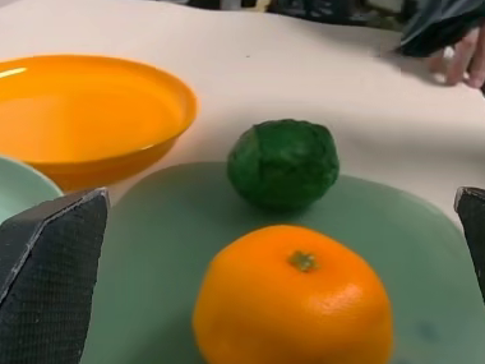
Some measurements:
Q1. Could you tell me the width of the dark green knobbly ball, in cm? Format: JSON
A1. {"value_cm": 6.6}

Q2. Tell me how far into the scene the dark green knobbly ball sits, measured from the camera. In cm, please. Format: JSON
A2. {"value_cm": 28.1}

